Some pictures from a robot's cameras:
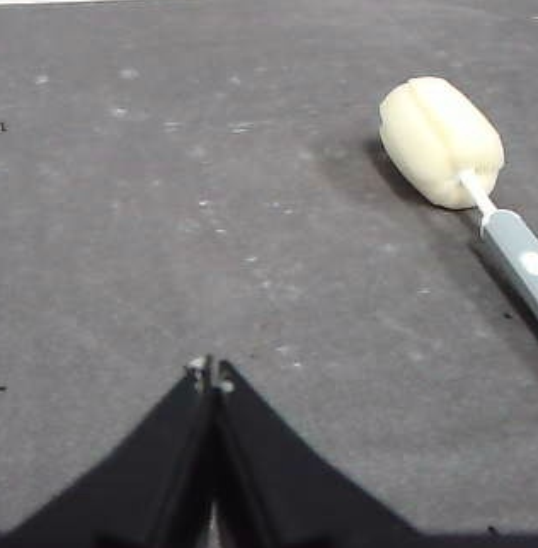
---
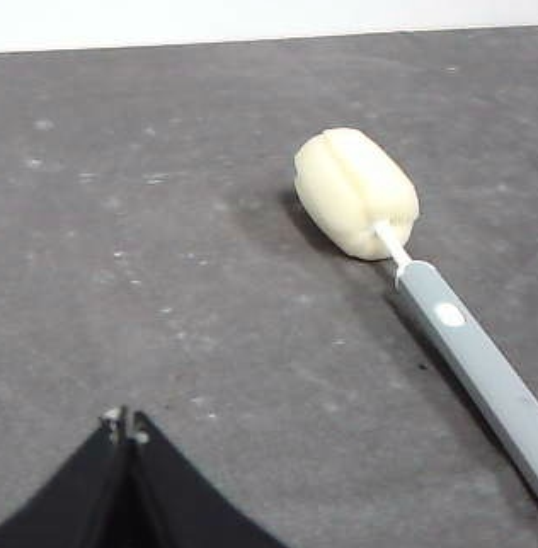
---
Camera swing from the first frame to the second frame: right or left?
right
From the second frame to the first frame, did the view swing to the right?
no
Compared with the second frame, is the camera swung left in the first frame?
yes
